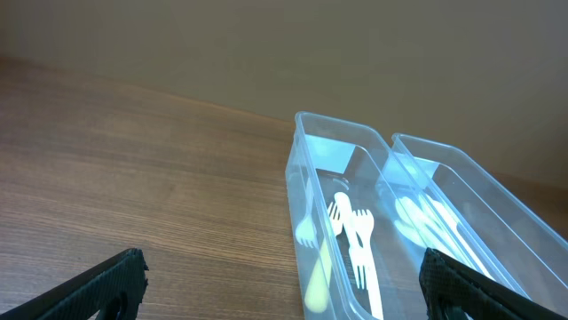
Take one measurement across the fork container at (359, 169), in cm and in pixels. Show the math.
Real span ~ 30.0 cm
Opposite edges: (291, 215), (534, 215)
Span in the image = 534 - 291 = 243 px
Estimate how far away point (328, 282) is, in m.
0.216
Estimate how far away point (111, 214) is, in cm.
30.5
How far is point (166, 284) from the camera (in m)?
0.257
